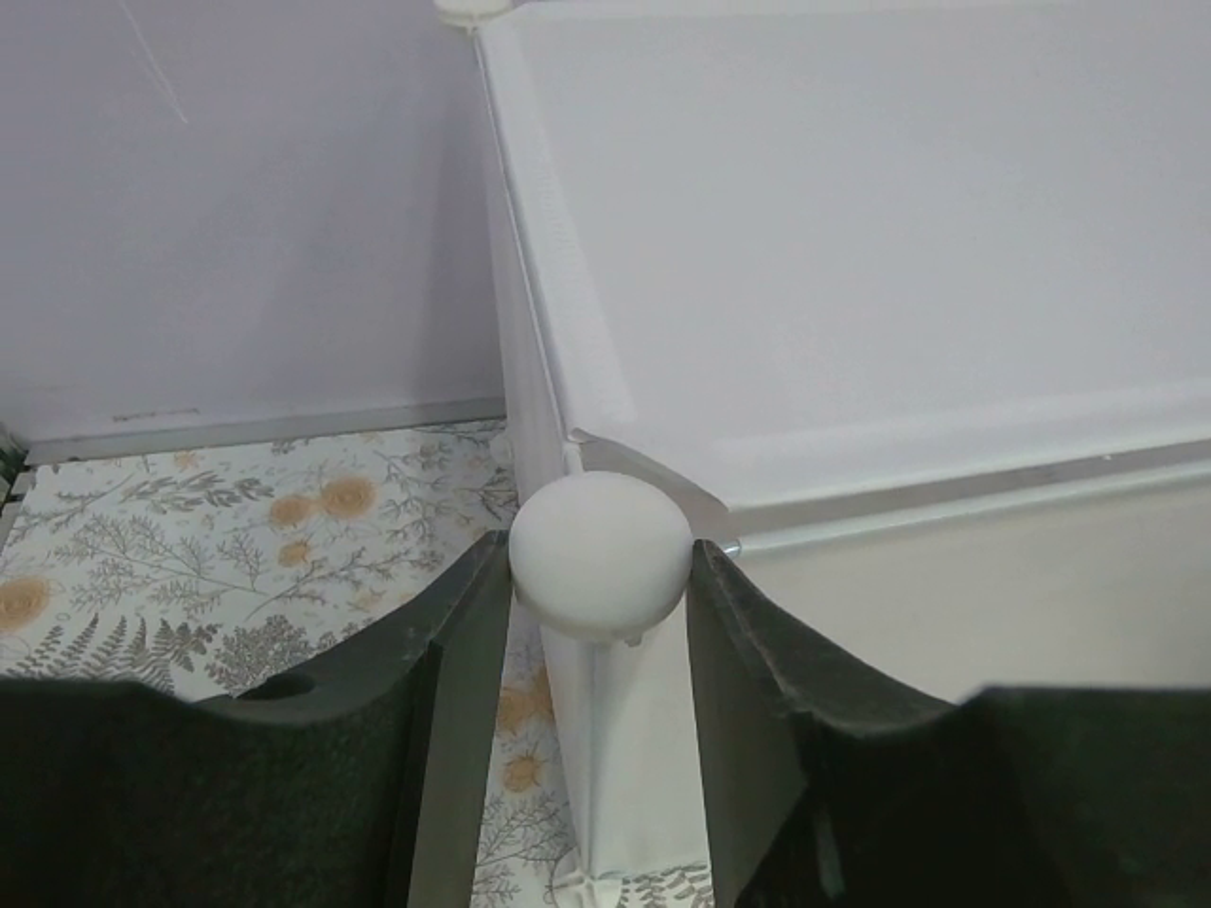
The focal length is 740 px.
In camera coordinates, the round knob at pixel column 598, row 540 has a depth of 135 millimeters.
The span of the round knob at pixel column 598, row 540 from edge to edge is 33 millimeters.
